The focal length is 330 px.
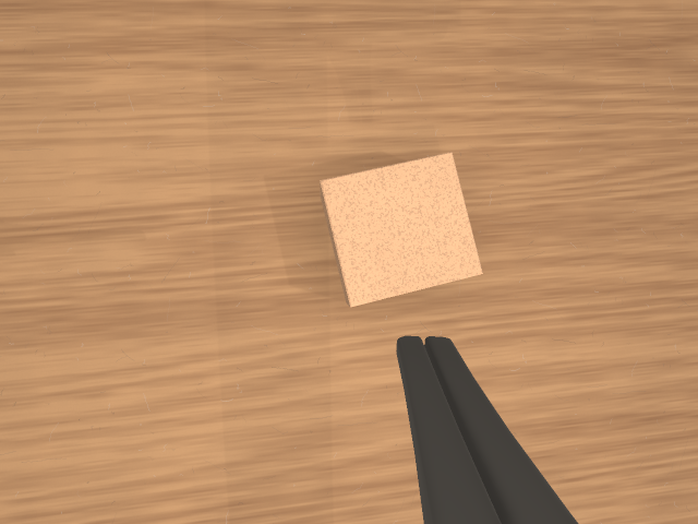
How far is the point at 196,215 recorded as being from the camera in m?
0.215

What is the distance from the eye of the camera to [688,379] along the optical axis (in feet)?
0.773

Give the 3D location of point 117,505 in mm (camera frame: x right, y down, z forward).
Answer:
(-140, 148, 203)

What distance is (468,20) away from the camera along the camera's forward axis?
0.775ft

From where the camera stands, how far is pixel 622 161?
0.240 meters

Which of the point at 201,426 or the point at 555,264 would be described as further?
the point at 555,264

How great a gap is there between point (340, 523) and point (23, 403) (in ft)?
0.681

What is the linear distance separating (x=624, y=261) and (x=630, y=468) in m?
0.142

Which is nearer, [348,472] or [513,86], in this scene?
[348,472]

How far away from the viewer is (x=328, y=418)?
21.5 cm

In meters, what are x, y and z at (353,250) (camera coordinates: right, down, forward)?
(0.003, -0.006, 0.185)

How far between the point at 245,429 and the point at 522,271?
8.28 inches

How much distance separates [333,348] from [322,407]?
0.038 m

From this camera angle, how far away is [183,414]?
0.208 meters

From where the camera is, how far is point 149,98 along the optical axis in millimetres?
216

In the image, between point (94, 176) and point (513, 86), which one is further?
point (513, 86)

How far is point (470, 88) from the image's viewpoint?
23.4 cm

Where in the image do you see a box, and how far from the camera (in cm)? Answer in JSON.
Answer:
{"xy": [399, 228], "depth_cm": 18.8}
